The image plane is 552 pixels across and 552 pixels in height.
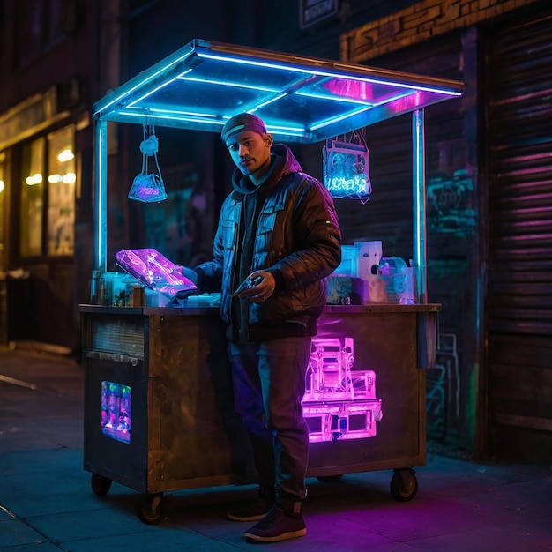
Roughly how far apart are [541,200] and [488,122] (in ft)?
2.90

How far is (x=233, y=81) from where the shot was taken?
5.11 metres

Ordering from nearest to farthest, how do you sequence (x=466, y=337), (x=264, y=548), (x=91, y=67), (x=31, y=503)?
(x=264, y=548)
(x=31, y=503)
(x=466, y=337)
(x=91, y=67)

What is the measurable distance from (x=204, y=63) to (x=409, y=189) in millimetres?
3308

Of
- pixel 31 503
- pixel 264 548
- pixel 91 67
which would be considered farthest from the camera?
pixel 91 67

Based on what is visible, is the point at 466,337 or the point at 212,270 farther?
the point at 466,337

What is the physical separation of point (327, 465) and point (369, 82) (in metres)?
2.41

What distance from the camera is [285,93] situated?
536 centimetres

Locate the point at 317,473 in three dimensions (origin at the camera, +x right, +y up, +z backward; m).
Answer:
(0.26, -1.23, -4.97)

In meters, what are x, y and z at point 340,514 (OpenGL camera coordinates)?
(0.39, -1.45, -4.87)

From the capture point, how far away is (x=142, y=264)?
16.4ft

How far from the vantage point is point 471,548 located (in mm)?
4223

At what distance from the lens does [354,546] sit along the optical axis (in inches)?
166

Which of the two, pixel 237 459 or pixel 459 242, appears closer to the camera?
pixel 237 459

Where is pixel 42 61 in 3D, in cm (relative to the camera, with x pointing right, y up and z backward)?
(-468, 431, -1611)

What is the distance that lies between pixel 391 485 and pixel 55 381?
6.94 meters

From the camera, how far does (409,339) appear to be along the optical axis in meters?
5.37

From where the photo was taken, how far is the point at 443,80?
5195 millimetres

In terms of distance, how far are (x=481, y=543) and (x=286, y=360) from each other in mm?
1435

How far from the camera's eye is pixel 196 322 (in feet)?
15.5

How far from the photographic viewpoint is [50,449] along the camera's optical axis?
6.66 m

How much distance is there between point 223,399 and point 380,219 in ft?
11.3

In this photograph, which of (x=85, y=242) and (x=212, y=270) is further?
(x=85, y=242)
